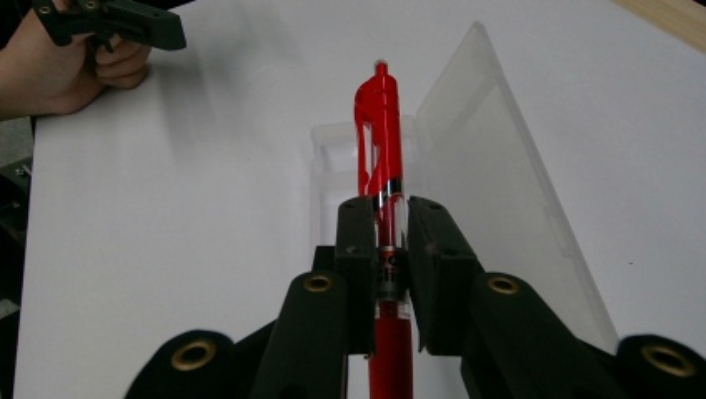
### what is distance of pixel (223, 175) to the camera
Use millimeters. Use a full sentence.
Pixel (223, 175) is at a depth of 262 mm.

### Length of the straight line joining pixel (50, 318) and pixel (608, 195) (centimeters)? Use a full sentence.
The Euclidean distance from pixel (50, 318) to pixel (608, 195) measures 34.7 cm.

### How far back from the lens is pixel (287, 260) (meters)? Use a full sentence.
The z-distance from the camera to pixel (287, 260) is 0.220 m.

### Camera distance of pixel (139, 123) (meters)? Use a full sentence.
From the viewpoint of this photo, pixel (139, 123) is 0.302 m away.

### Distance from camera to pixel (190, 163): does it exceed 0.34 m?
no

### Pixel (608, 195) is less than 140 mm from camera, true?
no

